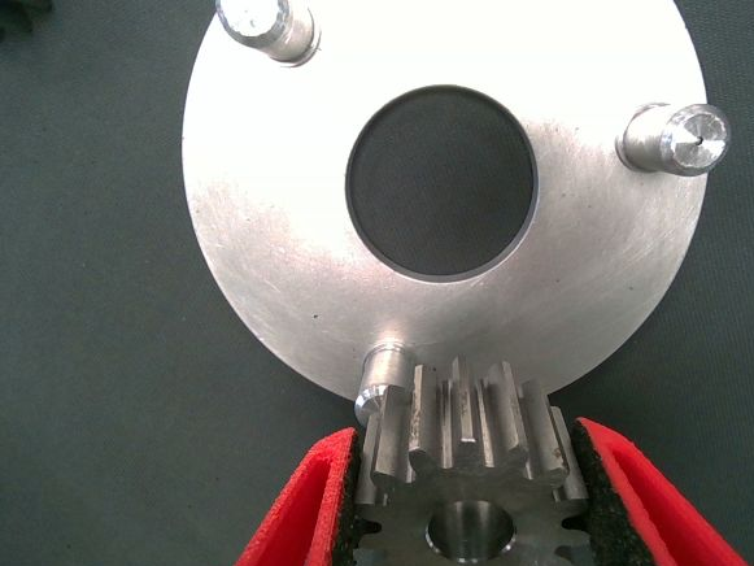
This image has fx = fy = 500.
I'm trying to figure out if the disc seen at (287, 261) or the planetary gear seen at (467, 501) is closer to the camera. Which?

the planetary gear

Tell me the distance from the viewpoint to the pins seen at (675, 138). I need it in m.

approximately 0.098 meters

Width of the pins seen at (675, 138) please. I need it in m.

approximately 0.014 meters

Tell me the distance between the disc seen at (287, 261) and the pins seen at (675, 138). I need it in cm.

approximately 9.7 centimeters

